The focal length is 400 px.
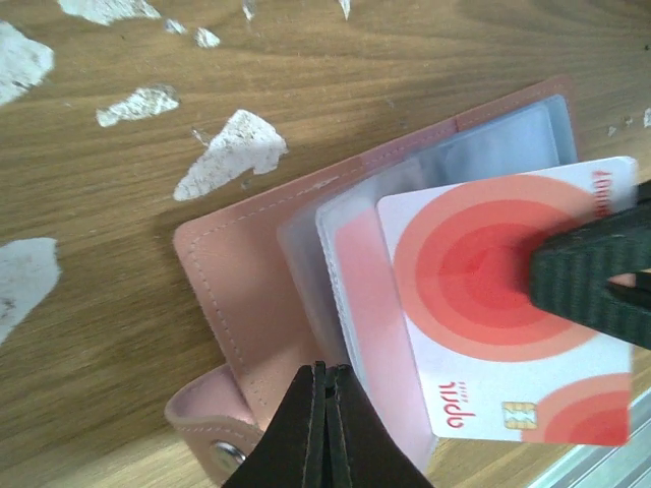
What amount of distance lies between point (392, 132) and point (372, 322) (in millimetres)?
64

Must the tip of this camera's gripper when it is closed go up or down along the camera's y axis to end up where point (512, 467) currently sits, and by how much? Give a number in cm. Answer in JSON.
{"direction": "down", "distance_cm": 6.2}

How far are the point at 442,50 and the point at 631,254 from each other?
0.301ft

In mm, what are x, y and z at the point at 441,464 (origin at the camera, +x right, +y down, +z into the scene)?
(46, 85, 155)

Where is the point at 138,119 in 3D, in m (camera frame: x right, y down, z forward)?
(-0.047, -0.032, 0.100)

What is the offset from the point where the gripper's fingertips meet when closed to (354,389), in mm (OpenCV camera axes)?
(5, -7, -18)

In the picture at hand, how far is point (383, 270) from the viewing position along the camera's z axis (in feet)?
0.351

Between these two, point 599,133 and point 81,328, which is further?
point 599,133

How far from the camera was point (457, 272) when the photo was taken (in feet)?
0.336

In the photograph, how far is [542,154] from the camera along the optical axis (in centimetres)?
14.9

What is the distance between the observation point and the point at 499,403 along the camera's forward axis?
11.5 centimetres

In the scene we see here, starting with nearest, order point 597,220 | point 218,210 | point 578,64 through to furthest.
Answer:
point 597,220 → point 218,210 → point 578,64

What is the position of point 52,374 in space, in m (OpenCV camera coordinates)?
(-0.067, 0.031, 0.098)

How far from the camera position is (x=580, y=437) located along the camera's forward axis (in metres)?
0.113

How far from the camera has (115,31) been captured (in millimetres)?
96

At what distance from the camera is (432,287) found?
0.349ft

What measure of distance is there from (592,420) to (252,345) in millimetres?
97

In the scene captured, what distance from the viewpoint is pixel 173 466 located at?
11.2cm

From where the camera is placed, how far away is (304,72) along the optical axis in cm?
11.7

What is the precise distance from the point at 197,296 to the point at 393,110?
3.31 inches

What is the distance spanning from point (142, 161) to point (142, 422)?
0.230ft

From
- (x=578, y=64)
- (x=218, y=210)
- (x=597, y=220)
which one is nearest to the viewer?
(x=597, y=220)

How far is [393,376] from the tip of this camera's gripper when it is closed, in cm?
2.4

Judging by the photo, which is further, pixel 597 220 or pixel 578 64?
pixel 578 64

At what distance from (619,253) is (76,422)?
133 millimetres

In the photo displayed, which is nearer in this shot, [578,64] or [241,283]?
[241,283]

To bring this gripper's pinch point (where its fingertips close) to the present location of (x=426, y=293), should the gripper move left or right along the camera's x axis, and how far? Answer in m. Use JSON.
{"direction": "right", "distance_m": 0.027}
